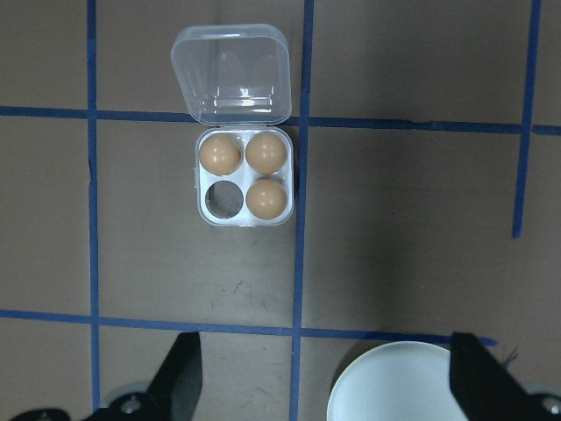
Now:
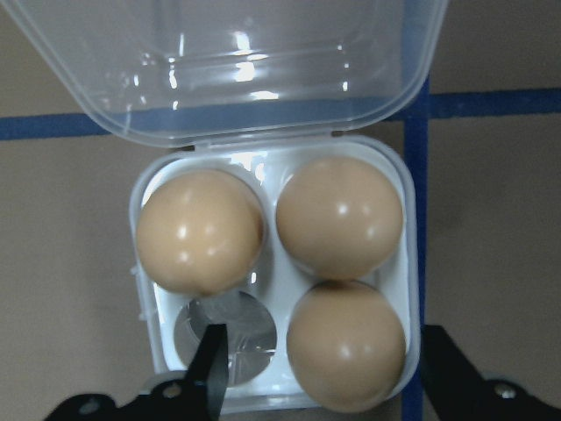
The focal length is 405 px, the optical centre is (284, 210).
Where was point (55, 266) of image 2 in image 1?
[156, 174]
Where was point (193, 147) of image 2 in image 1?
[219, 126]
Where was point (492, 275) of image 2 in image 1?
[332, 190]
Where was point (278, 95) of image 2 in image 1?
[249, 111]
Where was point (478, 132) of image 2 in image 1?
[327, 132]
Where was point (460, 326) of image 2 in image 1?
[319, 211]
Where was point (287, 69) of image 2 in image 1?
[256, 103]
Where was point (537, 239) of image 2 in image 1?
[350, 176]
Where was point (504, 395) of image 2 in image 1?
on the gripper
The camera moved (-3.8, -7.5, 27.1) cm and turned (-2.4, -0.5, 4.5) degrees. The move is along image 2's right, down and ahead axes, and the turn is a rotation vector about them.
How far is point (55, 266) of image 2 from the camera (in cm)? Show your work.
In image 1: (156, 174)
Lens distortion: small
Corrected for the turn = (156, 174) rotated by (2.4, 0.5, -4.5) degrees = (156, 167)
Parallax in x = 156 − 55 = 101 px
Pixels from centre = 156 − 284 = -128 px
Depth = (focal length × move right − pixels from centre × move ahead) / parallax = (405 × (-3.8) − (-128) × 27.1) / 101 = (-1539 − (-3468.8)) / 101 = 1929.8 / 101 = 19.1 cm
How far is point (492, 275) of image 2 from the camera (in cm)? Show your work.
In image 1: (332, 190)
Lens distortion: small
Corrected for the turn = (332, 190) rotated by (2.4, 0.5, -4.5) degrees = (333, 169)
Parallax in x = 333 − 492 = -159 px
Pixels from centre = 333 − 284 = 49 px
Depth = (focal length × move right − pixels from centre × move ahead) / parallax = (405 × (-3.8) − 49 × 27.1) / (-159) = (-1539 − 1327.9) / (-159) = -2866.9 / (-159) = 18.0 cm
